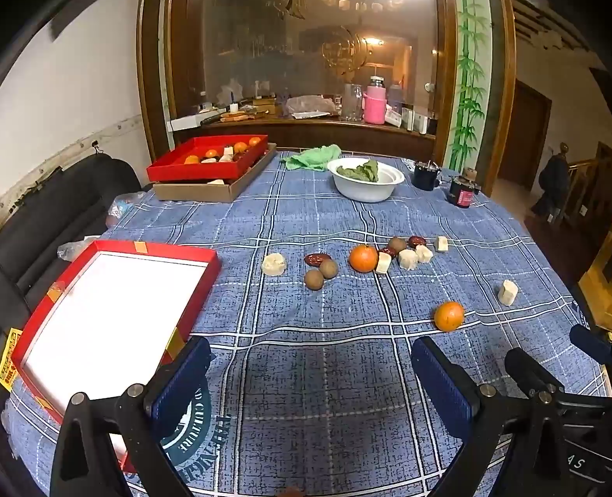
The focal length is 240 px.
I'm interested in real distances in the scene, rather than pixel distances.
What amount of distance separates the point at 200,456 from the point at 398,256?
31.1 centimetres

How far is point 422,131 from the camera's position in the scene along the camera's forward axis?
2.360ft

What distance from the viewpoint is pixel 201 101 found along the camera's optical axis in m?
1.080

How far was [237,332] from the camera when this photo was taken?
219 millimetres

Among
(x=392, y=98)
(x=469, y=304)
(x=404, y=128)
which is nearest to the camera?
(x=469, y=304)

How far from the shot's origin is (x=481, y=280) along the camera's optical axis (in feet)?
0.904

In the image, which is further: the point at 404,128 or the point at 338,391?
the point at 404,128

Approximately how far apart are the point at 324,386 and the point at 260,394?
5.4 centimetres

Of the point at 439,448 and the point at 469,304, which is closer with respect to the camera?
the point at 439,448

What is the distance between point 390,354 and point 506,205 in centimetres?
311.7

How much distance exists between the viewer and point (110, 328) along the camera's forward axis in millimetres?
199

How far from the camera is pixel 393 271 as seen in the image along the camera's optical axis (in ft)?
0.959

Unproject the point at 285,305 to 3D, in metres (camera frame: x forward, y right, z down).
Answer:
(0.247, -0.022, 0.060)

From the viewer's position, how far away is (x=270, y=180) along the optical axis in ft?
1.711

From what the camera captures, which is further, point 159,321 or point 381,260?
point 381,260

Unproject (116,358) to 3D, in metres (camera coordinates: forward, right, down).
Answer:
(0.173, -0.200, 0.109)

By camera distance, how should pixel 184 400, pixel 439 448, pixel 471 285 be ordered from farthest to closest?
pixel 471 285 → pixel 439 448 → pixel 184 400

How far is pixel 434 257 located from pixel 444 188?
31.2 cm

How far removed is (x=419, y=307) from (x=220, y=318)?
219 mm

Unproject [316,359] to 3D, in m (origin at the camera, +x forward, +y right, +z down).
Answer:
(0.197, 0.010, 0.099)

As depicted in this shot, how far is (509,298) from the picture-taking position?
0.743 ft

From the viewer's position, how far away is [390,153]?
808 mm

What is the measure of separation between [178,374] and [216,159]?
20.19 inches
